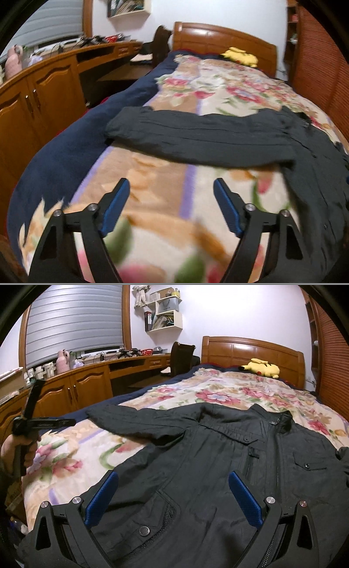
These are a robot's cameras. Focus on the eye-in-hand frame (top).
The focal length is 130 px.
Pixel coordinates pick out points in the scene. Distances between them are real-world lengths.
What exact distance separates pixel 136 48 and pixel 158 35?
0.693m

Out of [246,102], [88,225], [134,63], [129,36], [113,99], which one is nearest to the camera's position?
[88,225]

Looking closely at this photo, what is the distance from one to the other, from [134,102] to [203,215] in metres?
0.317

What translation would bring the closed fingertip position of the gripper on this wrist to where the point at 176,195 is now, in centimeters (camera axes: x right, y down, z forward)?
(0.7, 2.5, 2.7)

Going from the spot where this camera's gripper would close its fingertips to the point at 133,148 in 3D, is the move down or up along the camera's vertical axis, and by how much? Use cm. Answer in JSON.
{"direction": "up", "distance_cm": 3.1}

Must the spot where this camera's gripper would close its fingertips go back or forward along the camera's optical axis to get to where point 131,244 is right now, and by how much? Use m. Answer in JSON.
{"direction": "back", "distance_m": 0.023}

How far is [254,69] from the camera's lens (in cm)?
104.6

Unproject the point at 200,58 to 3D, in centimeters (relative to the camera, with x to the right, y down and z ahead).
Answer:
(29.1, -88.7, 113.2)

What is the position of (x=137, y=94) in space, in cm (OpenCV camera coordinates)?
(-10.4, -15.9, 38.4)

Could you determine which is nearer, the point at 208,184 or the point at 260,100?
the point at 208,184

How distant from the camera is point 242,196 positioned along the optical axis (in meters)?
0.155

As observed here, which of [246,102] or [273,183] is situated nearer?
[273,183]

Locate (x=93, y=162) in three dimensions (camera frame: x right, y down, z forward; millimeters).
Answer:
(-121, 26, 187)

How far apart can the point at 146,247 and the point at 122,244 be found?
26mm

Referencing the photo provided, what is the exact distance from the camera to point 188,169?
0.190 meters

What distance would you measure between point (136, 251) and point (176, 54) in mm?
1440

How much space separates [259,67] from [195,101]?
156.0cm

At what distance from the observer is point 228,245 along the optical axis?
0.106m

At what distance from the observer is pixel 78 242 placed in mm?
97

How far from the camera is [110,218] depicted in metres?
0.069

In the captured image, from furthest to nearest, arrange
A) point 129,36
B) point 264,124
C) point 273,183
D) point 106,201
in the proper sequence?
point 129,36 > point 264,124 > point 273,183 > point 106,201

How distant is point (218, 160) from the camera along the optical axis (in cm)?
19.5

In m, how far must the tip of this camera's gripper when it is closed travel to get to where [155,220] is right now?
0.049

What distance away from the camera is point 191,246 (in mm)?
108

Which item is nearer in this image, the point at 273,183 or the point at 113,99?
the point at 273,183

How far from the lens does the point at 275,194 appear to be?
153 millimetres

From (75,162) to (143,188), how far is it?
12.0cm
